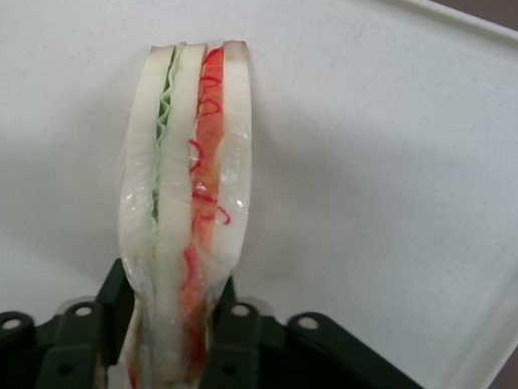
How much do the fingers need to go left or right to get in line with the tray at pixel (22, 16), in metres? Format: JSON Count right as positive.
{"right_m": -0.076}
How far forward until the jaws are level with the tray, in metres? Format: JSON
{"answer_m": 0.047}
